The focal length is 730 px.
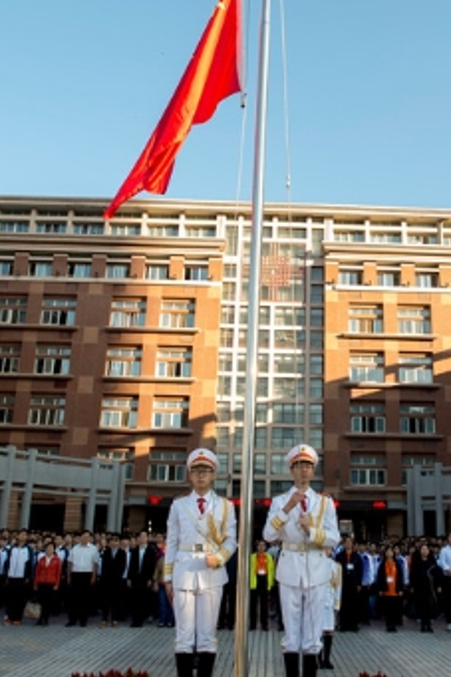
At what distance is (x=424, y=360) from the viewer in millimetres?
44263

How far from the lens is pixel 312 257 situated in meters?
52.9

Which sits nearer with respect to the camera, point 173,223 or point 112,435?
point 112,435

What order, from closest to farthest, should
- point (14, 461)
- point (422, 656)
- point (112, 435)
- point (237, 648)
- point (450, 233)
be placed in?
point (237, 648) < point (422, 656) < point (14, 461) < point (112, 435) < point (450, 233)

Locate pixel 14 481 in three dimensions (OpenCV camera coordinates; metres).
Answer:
(-9.02, 6.20, 32.71)

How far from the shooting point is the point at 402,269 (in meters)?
46.5

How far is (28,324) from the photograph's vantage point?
151 feet

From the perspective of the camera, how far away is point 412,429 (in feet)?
143

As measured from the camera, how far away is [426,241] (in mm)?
55139

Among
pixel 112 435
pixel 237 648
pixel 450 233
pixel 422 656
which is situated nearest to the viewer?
pixel 237 648

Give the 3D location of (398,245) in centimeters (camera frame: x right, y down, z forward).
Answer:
(1175, -634, 4864)

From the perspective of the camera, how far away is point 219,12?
822 centimetres

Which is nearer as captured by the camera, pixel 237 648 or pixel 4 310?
pixel 237 648

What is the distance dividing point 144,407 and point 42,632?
29295mm

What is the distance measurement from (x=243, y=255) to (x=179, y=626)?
48.5 m

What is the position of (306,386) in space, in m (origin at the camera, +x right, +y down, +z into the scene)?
(5.36, 3.09, 47.20)

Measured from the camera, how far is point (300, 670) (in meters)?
6.52

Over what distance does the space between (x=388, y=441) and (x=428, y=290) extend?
10010 millimetres

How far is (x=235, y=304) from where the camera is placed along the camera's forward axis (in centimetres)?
4930

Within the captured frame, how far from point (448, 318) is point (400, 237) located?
1249 cm

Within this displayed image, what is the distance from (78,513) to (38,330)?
11.8 m

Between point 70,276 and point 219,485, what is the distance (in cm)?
1640

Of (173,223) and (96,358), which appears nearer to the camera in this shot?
(96,358)
